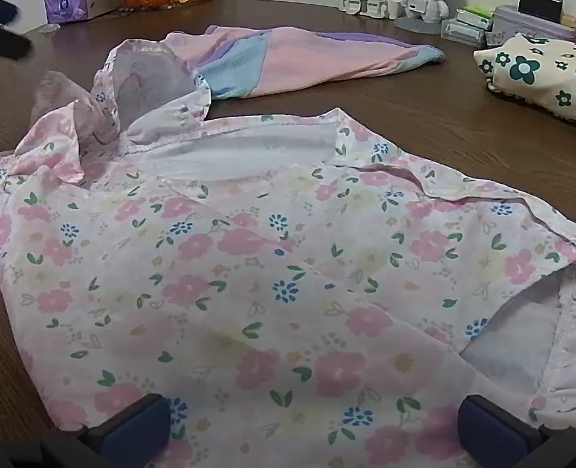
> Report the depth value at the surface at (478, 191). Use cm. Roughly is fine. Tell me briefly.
The depth is 21 centimeters.
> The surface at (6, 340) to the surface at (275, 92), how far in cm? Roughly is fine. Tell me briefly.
My estimate is 28 centimeters.
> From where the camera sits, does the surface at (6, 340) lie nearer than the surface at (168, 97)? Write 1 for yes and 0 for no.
1
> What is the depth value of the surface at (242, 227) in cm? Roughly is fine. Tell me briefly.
It's 21 centimeters away.
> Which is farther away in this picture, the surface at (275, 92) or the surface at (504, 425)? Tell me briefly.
Farther: the surface at (275, 92)
